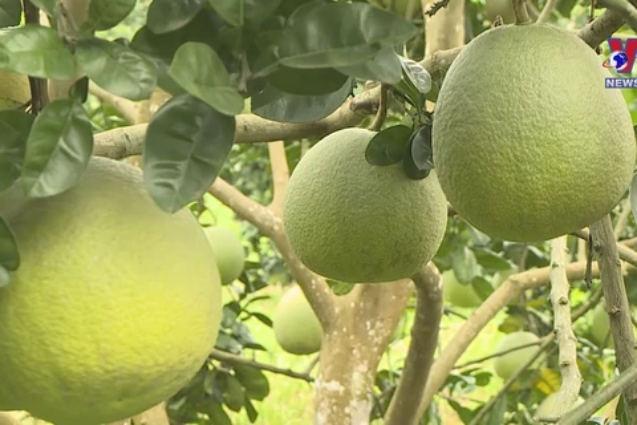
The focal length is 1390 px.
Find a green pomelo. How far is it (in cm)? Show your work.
Location: (361, 213)
Edge pixels: (291, 178), (435, 251)
Apparent size = √((435 - 291)² + (251 - 178)²) = 161 px
True size ≈ 15.6 cm
Depth = focal length × true size / apparent size = 1390 × 15.6 / 161 = 134.7 cm
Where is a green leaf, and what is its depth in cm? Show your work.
Location: (185, 150)
Edge pixels: (162, 209), (203, 102)
Apparent size = √((203 - 162)² + (209 - 102)²) = 115 px
True size ≈ 8.0 cm
Depth = focal length × true size / apparent size = 1390 × 8.0 / 115 = 96.7 cm
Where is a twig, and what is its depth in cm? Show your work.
Location: (563, 330)
Edge pixels: (558, 238), (568, 409)
Apparent size = √((568 - 558)² + (409 - 238)²) = 171 px
True size ≈ 18.6 cm
Depth = focal length × true size / apparent size = 1390 × 18.6 / 171 = 151.2 cm
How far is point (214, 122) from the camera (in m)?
0.992
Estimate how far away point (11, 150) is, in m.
1.003
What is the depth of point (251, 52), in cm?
102.4
